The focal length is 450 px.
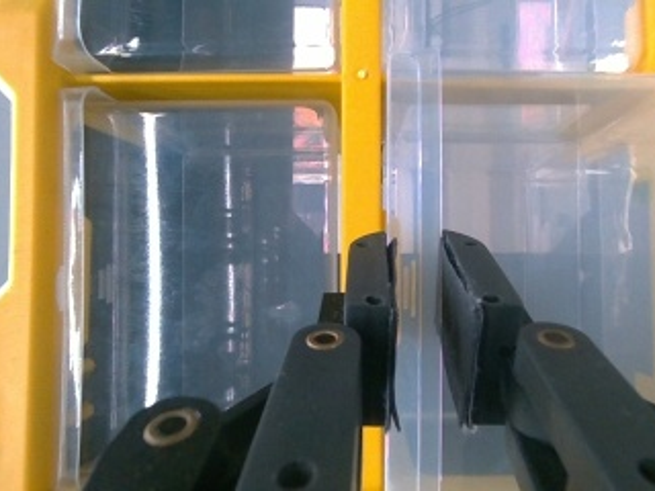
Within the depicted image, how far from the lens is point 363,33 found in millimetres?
129

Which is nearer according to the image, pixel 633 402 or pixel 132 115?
pixel 633 402

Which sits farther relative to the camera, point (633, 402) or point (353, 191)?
point (353, 191)

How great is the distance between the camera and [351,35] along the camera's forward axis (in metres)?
0.13

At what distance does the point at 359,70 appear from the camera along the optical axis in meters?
0.13

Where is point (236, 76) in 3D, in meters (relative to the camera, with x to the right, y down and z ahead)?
(-0.027, -0.050, 0.135)

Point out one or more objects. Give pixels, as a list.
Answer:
- transparent drawer (557, 246)

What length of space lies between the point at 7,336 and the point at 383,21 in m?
0.13

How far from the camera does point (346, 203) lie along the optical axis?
126 millimetres

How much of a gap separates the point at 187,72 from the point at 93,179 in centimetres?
4.4

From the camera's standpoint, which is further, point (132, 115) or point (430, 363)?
point (132, 115)

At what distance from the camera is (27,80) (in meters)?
0.13

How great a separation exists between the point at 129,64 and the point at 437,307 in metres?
0.12

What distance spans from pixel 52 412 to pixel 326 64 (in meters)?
0.13

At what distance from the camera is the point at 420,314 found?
0.298ft

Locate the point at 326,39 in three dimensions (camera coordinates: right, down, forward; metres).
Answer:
(0.000, -0.064, 0.138)

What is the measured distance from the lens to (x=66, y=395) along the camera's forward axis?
13.0 cm

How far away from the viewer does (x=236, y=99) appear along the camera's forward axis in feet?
0.48
